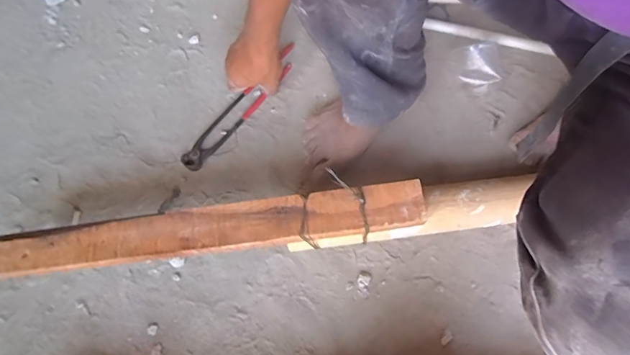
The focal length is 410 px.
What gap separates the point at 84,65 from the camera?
70.9 cm

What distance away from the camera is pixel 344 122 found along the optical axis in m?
0.610

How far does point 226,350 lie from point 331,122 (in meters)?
0.343

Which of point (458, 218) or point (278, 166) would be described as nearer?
point (458, 218)

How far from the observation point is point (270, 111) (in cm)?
64.5

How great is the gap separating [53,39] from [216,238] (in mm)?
503

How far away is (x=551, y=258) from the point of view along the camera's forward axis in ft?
0.791

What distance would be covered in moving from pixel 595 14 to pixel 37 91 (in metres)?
0.775

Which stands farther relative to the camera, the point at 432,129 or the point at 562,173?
the point at 432,129

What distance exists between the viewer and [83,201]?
632 mm

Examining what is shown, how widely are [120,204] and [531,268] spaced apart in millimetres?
556

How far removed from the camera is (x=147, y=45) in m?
0.723

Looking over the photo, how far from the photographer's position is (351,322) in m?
0.556

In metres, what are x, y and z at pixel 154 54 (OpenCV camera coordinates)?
(-0.272, -0.211, 0.719)

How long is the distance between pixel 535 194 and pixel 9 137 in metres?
0.743

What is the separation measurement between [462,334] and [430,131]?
0.295m

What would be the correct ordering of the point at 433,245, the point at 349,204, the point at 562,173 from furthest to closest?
the point at 433,245 → the point at 349,204 → the point at 562,173

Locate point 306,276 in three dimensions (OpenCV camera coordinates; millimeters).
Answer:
(-10, 137, 581)

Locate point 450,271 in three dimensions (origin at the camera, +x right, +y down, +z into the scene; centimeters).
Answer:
(18.9, 12.9, 56.9)

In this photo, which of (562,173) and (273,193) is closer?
(562,173)

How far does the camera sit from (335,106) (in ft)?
2.041

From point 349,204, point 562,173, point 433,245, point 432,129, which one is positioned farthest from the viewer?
point 432,129

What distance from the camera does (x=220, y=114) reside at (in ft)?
2.215
